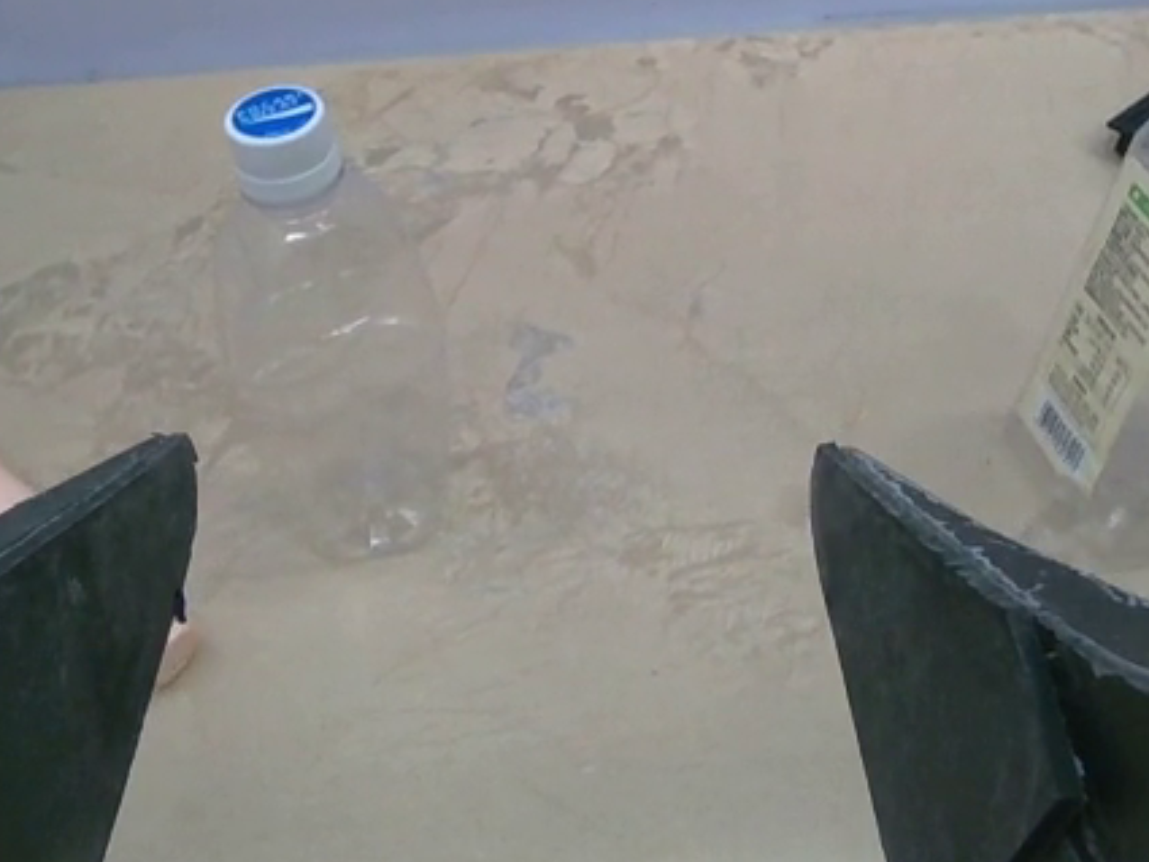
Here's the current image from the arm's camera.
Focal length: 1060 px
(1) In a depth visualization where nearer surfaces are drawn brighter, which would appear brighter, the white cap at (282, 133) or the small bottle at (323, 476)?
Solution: The white cap.
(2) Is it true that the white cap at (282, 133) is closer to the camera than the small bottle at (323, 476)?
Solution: Yes.
